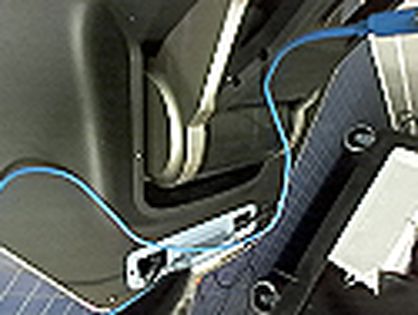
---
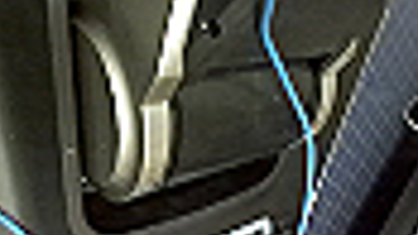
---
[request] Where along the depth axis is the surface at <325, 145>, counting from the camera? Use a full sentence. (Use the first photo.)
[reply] The z-distance from the camera to the surface at <325, 145> is 51.8 inches.
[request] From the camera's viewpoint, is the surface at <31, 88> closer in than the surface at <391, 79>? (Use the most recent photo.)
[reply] Yep
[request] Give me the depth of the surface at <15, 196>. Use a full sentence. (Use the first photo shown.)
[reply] From the look of it, the surface at <15, 196> is 10.8 inches from the camera.
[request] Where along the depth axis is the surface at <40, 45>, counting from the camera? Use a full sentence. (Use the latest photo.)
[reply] The range from the camera to the surface at <40, 45> is 10.2 inches.
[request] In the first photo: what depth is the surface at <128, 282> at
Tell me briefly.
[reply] The depth at the surface at <128, 282> is 14.4 inches.
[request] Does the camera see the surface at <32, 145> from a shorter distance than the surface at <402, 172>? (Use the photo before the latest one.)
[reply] Yep
